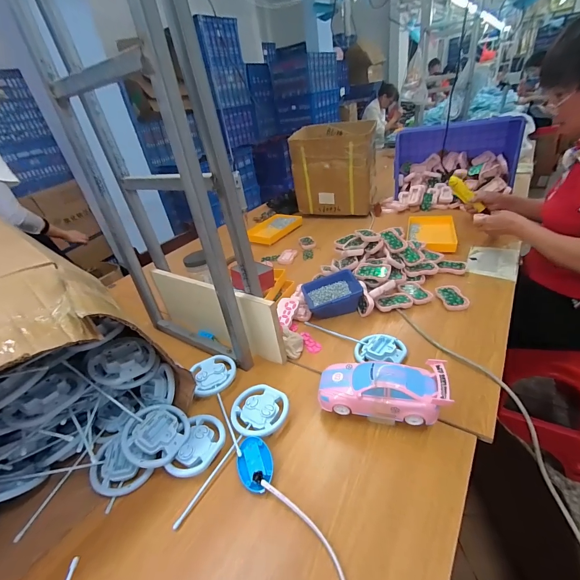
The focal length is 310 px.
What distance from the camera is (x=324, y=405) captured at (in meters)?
0.518

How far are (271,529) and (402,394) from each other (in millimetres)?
262

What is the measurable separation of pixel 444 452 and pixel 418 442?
0.126 ft

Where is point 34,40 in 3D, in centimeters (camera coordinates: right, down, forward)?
(-42.7, -41.6, 51.1)

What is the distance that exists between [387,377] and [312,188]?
38.51 inches

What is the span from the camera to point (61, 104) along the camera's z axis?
1.830 ft

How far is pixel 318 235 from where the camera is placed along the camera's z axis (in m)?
1.191

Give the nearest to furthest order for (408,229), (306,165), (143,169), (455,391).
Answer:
(455,391) → (143,169) → (408,229) → (306,165)

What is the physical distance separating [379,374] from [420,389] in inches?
2.56

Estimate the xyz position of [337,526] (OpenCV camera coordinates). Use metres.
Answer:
(0.063, 0.314, 0.408)

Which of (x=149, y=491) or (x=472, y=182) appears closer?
(x=149, y=491)

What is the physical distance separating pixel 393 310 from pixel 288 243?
1.780 ft

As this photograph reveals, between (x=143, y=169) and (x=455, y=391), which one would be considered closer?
(x=455, y=391)

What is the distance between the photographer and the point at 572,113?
2.400 feet

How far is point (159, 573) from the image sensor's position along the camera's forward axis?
392 mm

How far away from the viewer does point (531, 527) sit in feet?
2.732

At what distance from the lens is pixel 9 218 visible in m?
1.016

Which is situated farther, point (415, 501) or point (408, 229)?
point (408, 229)

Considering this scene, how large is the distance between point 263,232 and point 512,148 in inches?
39.86

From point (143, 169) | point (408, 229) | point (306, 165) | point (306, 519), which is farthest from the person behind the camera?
point (306, 165)

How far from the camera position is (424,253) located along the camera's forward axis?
2.949 feet

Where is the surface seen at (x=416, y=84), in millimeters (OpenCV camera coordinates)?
(794, -1286, 1917)

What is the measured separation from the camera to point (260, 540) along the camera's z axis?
1.328 feet
